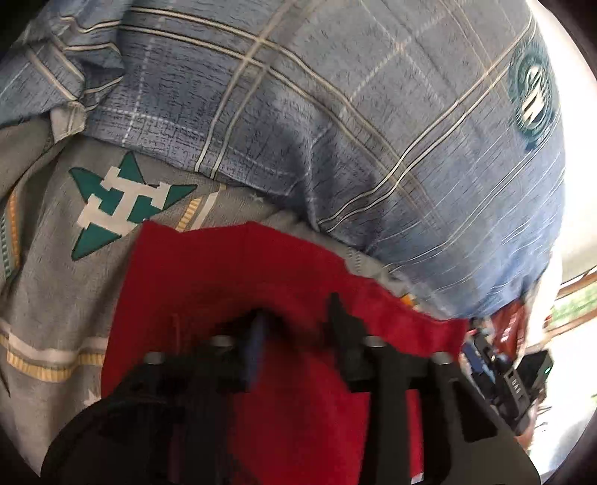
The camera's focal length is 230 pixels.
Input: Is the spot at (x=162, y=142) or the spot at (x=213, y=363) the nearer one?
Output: spot at (x=213, y=363)
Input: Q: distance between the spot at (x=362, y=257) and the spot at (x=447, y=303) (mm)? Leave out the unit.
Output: 361
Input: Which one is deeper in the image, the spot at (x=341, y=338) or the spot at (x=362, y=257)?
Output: spot at (x=362, y=257)
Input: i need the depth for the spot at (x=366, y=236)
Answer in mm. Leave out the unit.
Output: 282
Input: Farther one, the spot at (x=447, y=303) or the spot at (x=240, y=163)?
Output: spot at (x=447, y=303)
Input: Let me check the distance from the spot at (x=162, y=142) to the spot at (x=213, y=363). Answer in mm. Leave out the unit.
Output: 170
